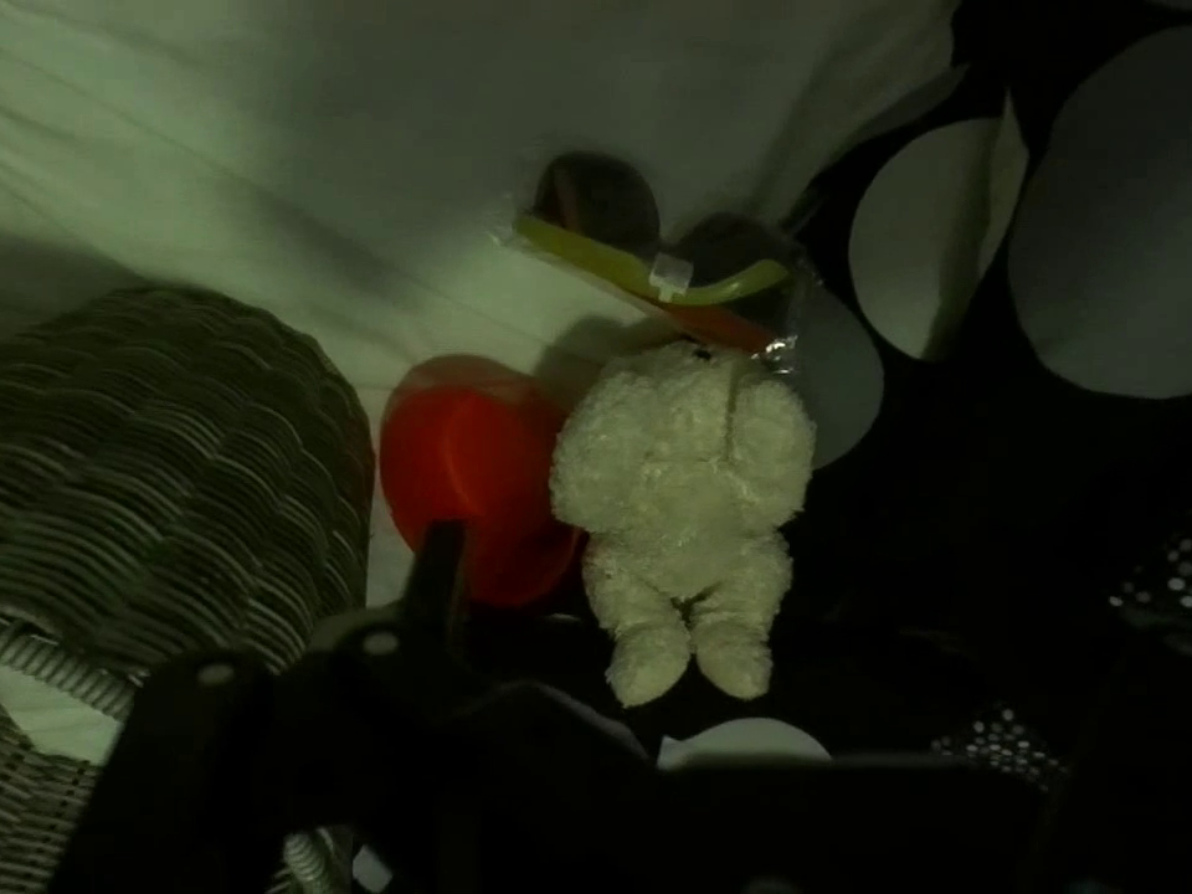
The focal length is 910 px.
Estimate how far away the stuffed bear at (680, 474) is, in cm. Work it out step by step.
True span ≈ 17.7 cm
Endpoints: (636, 706), (705, 346)
Span in pixels = √((705 - 636)² + (706 - 346)²) = 367 px
Distance from the camera = focal length · true span / span in pixels = 910 · 17.7 / 367 = 43.9 cm
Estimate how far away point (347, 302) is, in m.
0.463
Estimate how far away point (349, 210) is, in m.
0.437
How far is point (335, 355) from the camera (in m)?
0.481
